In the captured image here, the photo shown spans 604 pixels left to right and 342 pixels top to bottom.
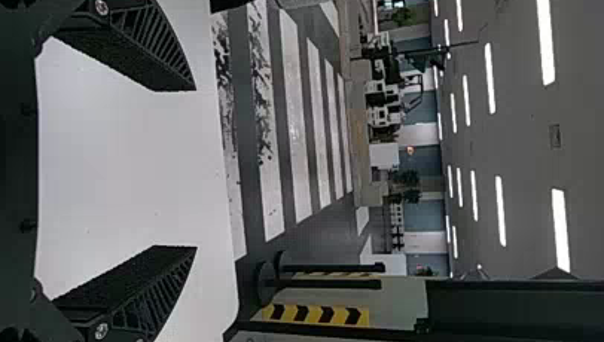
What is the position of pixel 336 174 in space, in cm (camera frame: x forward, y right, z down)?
(524.0, 56.7, 5.8)

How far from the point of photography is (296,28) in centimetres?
376.4

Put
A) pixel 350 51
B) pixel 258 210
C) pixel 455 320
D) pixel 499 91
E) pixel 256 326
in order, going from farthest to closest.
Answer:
pixel 350 51 → pixel 499 91 → pixel 258 210 → pixel 256 326 → pixel 455 320

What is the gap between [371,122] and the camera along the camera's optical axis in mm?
9123

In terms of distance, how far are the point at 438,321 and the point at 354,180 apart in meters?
5.412

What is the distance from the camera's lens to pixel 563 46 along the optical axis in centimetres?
314.4

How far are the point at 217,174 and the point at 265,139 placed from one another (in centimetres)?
207.1

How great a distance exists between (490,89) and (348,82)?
266.7 cm

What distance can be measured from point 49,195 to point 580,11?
13.075 feet

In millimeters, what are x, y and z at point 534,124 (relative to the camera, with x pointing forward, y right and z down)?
(3975, 2936, -592)

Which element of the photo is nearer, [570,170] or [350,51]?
[570,170]

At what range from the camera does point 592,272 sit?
2.916 m

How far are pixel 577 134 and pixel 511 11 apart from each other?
2509 millimetres

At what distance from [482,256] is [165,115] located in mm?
8590

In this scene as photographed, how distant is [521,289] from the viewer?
136.7cm

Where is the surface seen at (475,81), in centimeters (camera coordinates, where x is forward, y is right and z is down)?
(698.0, 381.9, -198.8)

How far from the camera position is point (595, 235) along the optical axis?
282.0cm

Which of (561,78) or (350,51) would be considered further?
(350,51)

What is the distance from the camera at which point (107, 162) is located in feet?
1.435

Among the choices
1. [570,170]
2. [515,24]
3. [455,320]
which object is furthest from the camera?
[515,24]

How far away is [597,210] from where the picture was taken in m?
2.777

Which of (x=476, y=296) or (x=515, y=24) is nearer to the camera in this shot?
(x=476, y=296)

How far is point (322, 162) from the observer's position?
440.7 cm
